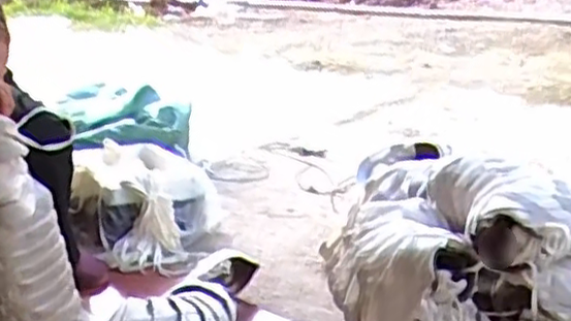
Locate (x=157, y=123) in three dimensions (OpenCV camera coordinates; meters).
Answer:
(-0.388, -0.113, 2.232)

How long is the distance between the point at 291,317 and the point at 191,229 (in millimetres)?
436

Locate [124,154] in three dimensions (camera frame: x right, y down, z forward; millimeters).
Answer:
(-438, -17, 2006)

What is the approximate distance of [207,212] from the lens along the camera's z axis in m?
1.905

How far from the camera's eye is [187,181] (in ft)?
6.063

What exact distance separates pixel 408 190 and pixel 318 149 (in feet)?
3.641

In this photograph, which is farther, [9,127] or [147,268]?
[147,268]

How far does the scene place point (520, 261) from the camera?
1.164m

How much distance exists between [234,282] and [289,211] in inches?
23.56

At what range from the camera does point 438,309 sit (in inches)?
45.04

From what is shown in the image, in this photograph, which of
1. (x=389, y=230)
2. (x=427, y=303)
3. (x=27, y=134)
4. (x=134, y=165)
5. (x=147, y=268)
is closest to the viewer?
(x=427, y=303)

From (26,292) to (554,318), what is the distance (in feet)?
3.127

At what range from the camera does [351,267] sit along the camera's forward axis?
1255 mm

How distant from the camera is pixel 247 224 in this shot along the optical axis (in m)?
2.036

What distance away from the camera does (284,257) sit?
181.9 cm

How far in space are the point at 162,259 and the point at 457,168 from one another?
77.7cm

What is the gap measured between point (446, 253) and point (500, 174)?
7.99 inches

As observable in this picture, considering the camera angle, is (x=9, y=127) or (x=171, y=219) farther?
(x=171, y=219)

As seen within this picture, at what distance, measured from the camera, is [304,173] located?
248.0cm

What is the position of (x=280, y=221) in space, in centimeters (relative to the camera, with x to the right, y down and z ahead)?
(-1.5, 17.5, 211.9)

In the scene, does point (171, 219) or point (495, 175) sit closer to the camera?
point (495, 175)

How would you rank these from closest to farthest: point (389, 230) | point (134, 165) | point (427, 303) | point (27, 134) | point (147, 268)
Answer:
1. point (427, 303)
2. point (389, 230)
3. point (27, 134)
4. point (147, 268)
5. point (134, 165)

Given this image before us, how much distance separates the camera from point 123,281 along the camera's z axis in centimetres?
166.5
